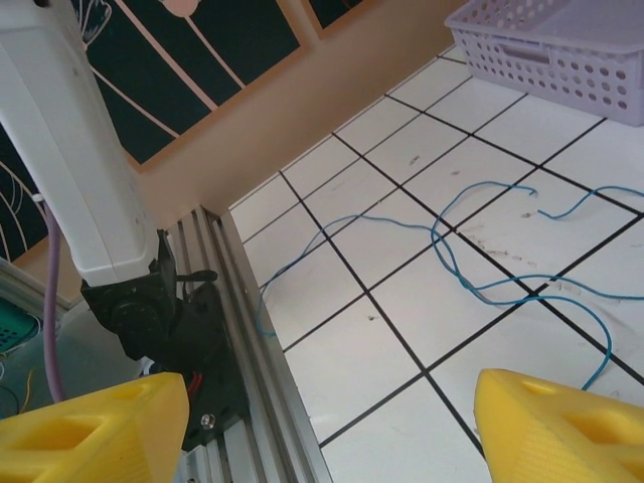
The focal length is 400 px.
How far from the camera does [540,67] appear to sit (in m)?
0.393

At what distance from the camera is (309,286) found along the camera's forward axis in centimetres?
42.0

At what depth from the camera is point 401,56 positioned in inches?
26.27

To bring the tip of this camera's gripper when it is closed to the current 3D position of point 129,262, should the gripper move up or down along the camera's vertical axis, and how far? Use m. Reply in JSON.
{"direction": "up", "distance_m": 0.022}

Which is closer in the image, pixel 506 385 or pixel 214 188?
pixel 506 385

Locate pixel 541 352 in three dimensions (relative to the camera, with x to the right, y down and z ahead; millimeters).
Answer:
(149, 72, 267)

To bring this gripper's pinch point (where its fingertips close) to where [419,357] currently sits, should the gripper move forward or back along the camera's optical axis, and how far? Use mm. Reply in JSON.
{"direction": "forward", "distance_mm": 215}

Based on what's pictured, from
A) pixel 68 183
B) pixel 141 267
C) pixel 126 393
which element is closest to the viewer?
pixel 126 393

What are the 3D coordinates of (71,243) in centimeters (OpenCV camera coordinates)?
(-18.1, -0.2, 28.6)

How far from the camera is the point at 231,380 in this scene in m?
0.374

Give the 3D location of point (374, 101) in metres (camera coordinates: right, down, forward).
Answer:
(0.083, -0.225, 0.617)

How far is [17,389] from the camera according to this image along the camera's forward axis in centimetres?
55.6

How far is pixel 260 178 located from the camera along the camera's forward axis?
68.8cm

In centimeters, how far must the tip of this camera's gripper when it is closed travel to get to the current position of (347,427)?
23.4

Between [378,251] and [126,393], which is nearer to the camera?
[126,393]

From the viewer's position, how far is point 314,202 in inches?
20.25

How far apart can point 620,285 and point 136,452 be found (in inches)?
12.22

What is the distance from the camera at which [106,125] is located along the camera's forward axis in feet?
0.860

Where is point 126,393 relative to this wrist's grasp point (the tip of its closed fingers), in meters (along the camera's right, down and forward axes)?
(-0.041, -0.005, -0.014)

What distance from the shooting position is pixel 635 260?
276 mm

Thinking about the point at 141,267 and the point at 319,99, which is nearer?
the point at 141,267

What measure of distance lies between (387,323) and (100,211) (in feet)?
0.791

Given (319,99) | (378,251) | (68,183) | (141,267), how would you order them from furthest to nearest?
1. (319,99)
2. (378,251)
3. (141,267)
4. (68,183)

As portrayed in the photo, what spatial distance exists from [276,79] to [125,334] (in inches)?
17.66

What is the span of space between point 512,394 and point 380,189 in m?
0.402

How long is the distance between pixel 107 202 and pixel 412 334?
251 mm

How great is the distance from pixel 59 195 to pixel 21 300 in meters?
0.442
